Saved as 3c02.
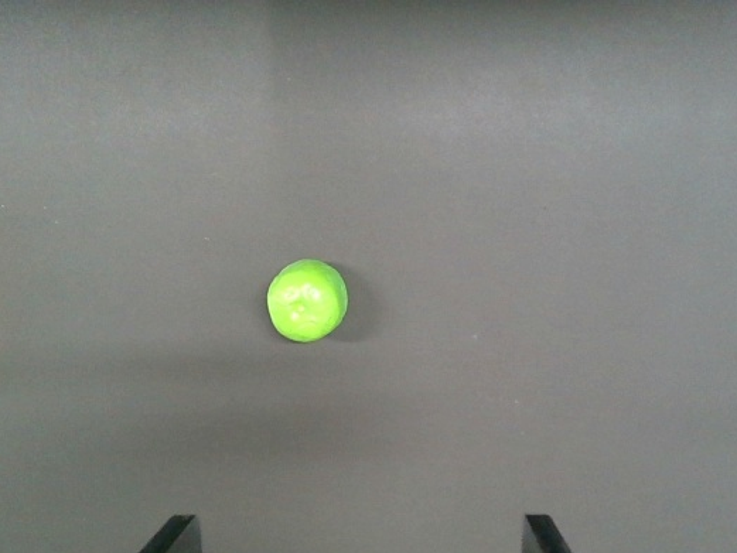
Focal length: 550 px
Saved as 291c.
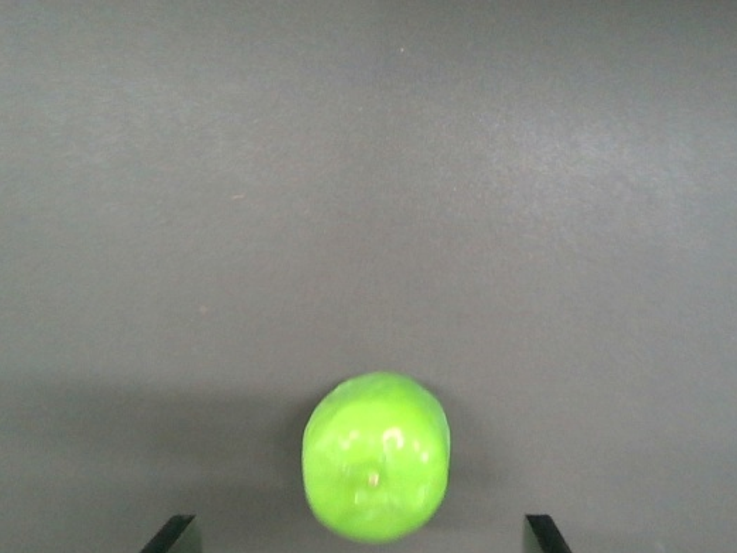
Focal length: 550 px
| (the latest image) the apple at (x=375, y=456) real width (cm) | 7 |
